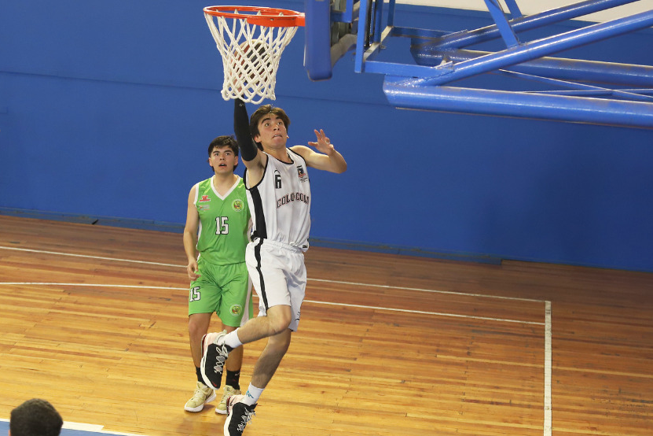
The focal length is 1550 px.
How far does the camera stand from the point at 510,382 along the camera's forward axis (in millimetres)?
12518

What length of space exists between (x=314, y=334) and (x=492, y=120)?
6.21m

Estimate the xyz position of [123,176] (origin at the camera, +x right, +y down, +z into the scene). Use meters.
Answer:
(-2.70, -0.55, 20.71)

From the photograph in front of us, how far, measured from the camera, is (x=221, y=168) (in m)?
10.8

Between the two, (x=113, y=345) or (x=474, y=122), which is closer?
(x=113, y=345)

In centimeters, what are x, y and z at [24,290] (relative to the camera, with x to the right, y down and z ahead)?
(-293, 70, 1508)

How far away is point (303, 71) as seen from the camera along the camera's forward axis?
19806 millimetres

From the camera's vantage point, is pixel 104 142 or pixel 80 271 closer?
pixel 80 271

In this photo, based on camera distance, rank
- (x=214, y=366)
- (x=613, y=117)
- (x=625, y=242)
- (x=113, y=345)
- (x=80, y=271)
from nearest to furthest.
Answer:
(x=613, y=117), (x=214, y=366), (x=113, y=345), (x=80, y=271), (x=625, y=242)

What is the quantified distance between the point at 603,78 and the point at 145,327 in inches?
241

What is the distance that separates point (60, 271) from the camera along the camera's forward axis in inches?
646

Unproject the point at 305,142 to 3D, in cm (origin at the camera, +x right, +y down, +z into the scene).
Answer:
(-28, -98, 2013)

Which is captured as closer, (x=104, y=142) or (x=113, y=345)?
(x=113, y=345)

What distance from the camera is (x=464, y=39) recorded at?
9.31m

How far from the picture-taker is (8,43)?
20220 millimetres

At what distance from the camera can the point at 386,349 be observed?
13.5 metres

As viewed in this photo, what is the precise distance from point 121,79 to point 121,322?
6993 mm

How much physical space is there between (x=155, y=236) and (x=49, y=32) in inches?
117

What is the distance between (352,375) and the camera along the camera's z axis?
40.4 ft

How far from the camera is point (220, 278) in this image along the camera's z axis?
419 inches

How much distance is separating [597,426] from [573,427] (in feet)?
0.66

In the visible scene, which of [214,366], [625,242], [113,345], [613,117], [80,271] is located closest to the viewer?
[613,117]

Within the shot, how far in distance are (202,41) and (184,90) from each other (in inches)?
27.8
